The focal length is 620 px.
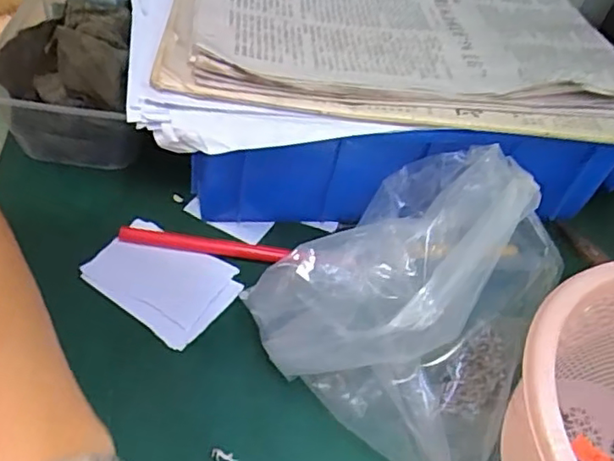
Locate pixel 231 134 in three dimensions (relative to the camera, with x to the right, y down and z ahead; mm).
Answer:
(-39, -50, 317)

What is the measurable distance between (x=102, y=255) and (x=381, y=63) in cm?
20.1

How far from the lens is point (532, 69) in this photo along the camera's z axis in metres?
0.386

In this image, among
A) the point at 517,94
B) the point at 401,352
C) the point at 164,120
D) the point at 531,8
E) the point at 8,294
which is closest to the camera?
the point at 8,294

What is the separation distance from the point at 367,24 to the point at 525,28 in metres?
0.114

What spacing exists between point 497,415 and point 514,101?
0.171 metres

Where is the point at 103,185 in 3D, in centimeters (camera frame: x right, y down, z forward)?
(-13.6, -3.0, 40.6)

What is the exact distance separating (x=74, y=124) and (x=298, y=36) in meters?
0.155

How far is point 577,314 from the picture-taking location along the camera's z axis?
0.902 feet

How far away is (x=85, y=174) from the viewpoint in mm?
408

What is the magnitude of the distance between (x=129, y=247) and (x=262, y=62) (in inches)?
5.36

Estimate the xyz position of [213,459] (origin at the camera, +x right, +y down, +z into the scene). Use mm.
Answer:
(-44, 108, 291)

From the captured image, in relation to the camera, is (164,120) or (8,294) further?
(164,120)

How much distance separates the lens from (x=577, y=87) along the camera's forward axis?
360mm

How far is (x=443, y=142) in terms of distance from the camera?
360 millimetres

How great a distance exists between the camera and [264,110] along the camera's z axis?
329 millimetres

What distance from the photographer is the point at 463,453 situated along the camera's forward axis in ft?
0.960

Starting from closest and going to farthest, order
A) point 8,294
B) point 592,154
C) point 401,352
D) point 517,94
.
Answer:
point 8,294 → point 401,352 → point 517,94 → point 592,154

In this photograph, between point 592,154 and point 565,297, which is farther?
point 592,154

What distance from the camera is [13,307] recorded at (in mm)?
237

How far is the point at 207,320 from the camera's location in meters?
0.339

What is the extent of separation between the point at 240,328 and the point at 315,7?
0.219m

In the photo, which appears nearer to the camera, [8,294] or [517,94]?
[8,294]
